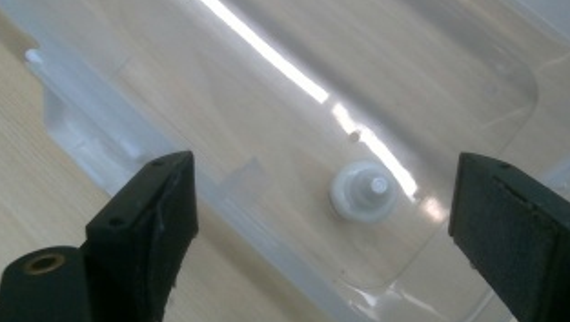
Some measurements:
[request] distance from the surface at column 434, row 46 to the surface at column 303, row 42? Use cm.
[reply] 8.3 cm
[request] I want to know how far the surface at column 217, row 150 is from the camera. Use cm.
[reply] 24.4 cm
[request] What's nearer the camera in this picture, the surface at column 547, row 264 or the surface at column 10, row 59?
[reply] The surface at column 547, row 264
[request] Please report the distance between the lens and the surface at column 303, row 42. Use cm.
[reply] 25.1 cm
[request] What's the z-distance of the surface at column 0, row 82 from the camera? Use cm.
[reply] 25.3 cm
